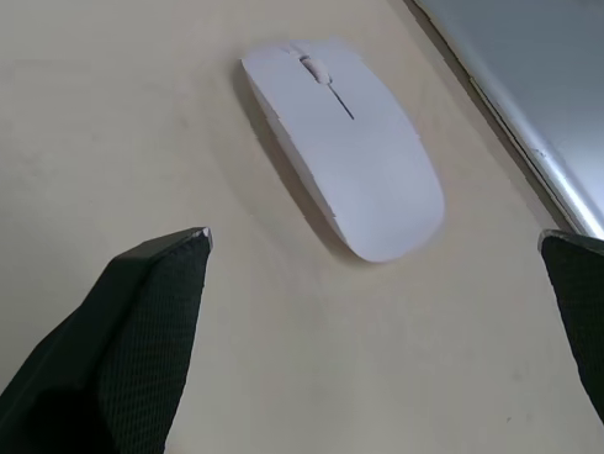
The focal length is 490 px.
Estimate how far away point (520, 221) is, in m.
0.217
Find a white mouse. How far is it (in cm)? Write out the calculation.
Location: (349, 141)
Edges: (291, 42), (414, 249)
Size in pixels = √((414 - 291)² + (249 - 42)²) = 241 px
Physical size ≈ 10.6 cm
Depth = focal length × physical size / size in pixels = 490 × 10.6 / 241 = 21.6 cm
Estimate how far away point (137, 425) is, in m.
0.066
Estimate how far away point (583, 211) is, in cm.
23.2
